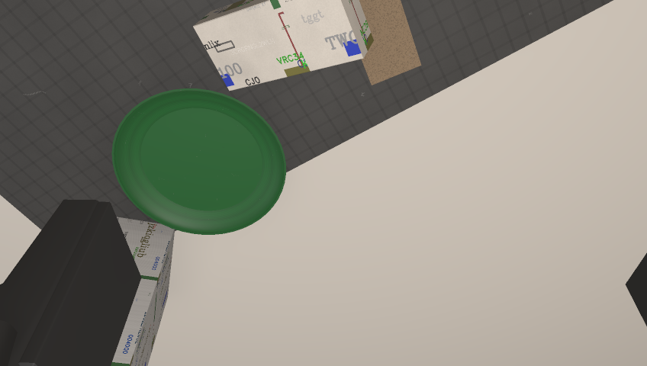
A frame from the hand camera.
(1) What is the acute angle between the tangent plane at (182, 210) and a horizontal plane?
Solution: approximately 17 deg
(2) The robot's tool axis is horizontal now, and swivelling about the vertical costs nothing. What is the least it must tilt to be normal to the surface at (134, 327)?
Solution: approximately 0 deg
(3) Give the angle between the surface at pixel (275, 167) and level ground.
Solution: approximately 23 deg
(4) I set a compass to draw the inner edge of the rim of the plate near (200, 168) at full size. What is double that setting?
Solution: approximately 13.6 cm
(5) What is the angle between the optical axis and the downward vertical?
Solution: approximately 33 deg
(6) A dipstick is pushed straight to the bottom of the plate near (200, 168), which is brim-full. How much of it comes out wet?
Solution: approximately 0.9 cm
